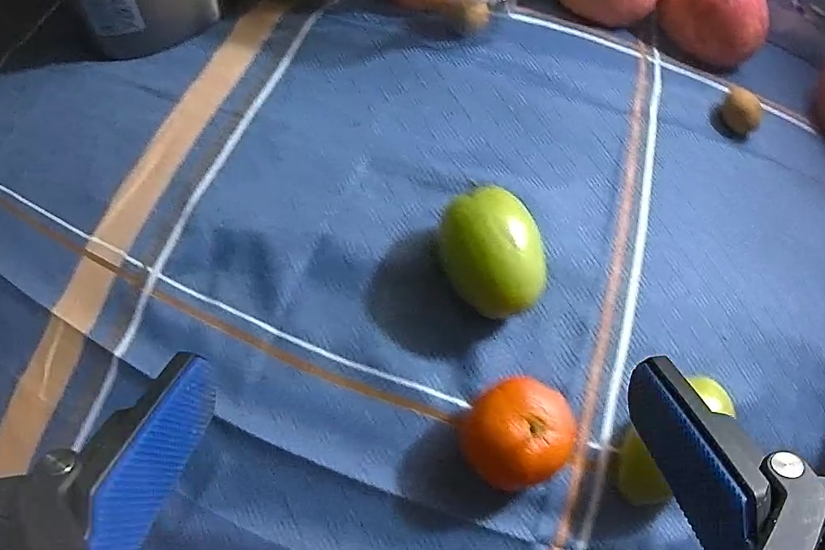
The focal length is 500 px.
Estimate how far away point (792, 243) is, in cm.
21.1
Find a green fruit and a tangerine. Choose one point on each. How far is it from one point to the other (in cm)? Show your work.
Green fruit: at (488, 237), depth ≈ 17.5 cm
Tangerine: at (519, 431), depth ≈ 14.4 cm
Gap in the image plane ≈ 6.0 cm
Depth gap = 17.5 - 14.4 = 3.1 cm
Straight-line distance = √(gap in the image plane² + depth gap²) = √(6.0² + 3.1²) = 6.8 cm
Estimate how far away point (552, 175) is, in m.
0.23
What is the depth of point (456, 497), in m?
0.16
